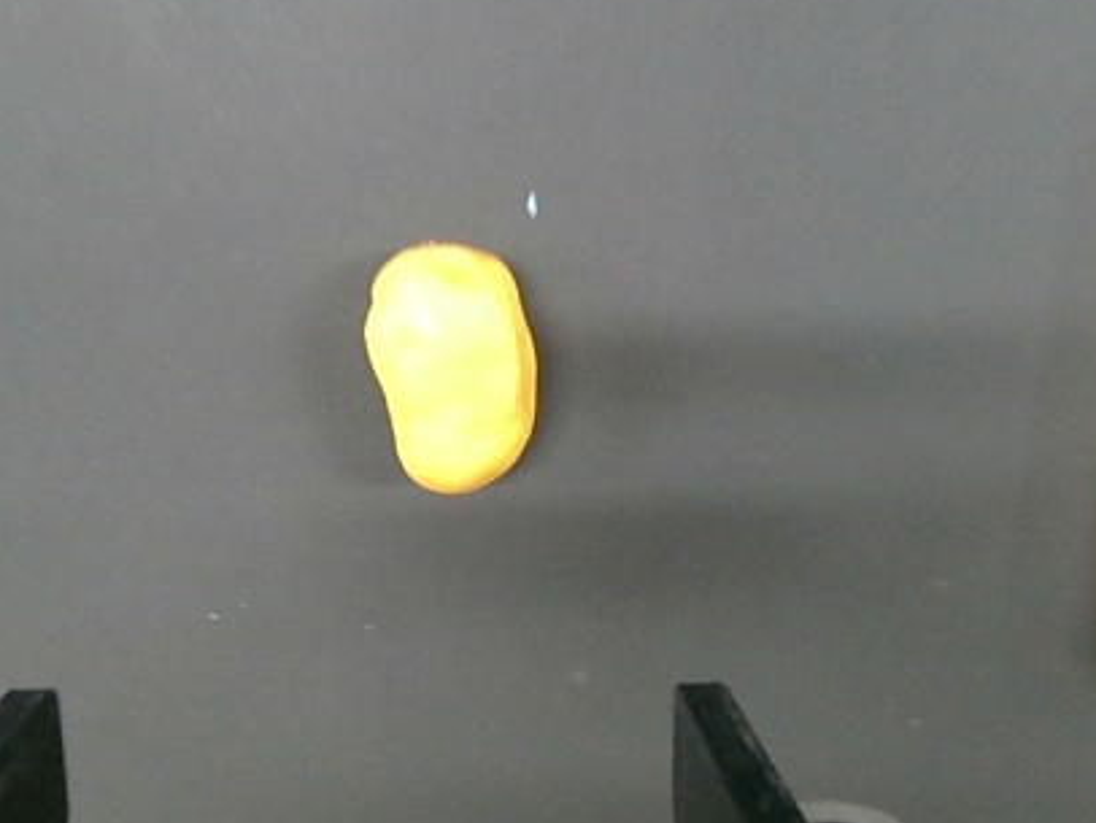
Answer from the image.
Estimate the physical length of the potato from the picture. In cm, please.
Around 9.4 centimeters

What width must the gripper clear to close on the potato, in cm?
Around 6.0 centimeters

